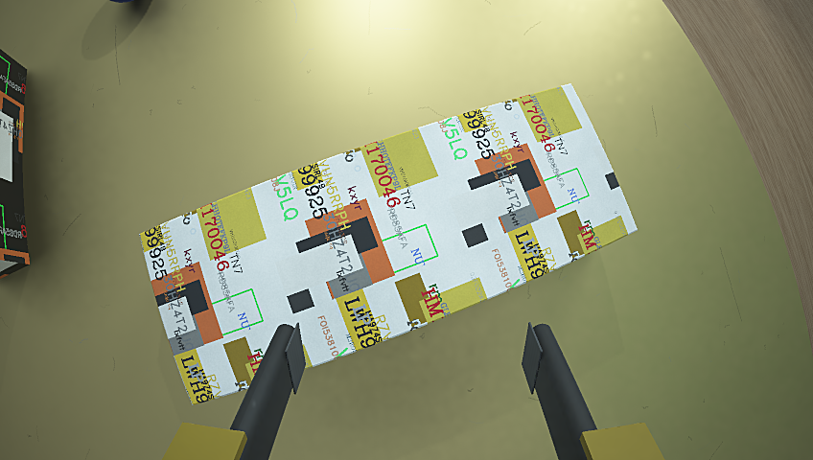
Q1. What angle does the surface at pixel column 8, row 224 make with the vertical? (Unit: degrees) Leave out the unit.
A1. 0

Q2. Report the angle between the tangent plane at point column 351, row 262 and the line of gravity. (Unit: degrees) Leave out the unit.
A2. 90

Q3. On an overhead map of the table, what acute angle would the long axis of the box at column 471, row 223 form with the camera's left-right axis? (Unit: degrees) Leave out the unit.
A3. 21

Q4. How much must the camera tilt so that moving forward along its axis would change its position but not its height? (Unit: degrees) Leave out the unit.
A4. 80

